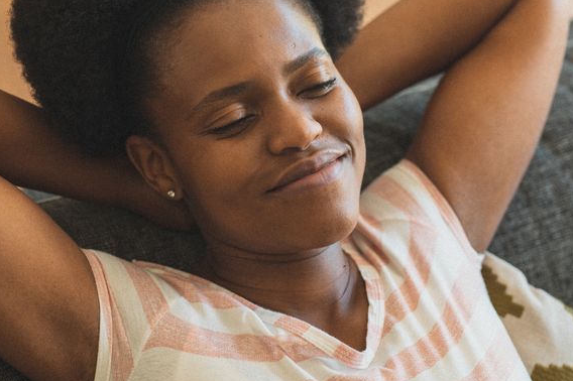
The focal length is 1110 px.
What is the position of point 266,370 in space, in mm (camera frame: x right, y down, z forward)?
(-18, 160, 992)

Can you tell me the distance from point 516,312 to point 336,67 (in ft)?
1.09

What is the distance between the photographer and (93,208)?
1162 millimetres

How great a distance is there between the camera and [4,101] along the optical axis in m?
1.07

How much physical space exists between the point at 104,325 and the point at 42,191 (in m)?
0.23

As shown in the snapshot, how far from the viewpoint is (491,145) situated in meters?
1.20

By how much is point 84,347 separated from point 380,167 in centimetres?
46

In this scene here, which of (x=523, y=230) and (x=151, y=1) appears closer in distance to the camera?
(x=151, y=1)

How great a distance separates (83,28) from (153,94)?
0.09 m

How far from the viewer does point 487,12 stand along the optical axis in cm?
131

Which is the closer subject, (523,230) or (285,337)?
(285,337)

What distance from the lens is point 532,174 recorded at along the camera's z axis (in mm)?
1318

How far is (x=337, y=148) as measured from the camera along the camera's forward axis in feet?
3.36

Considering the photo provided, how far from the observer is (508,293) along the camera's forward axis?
3.95ft

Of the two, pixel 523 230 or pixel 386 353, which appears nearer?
pixel 386 353

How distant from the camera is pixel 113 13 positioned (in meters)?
1.02

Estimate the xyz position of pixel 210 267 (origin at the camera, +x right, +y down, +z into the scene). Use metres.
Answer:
(-0.08, 0.08, 1.13)

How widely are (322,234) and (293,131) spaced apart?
10cm

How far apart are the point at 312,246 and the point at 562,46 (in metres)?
0.47

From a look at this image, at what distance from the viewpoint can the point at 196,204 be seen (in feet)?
3.50

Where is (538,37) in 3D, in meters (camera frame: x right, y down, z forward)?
(0.29, -0.18, 1.28)
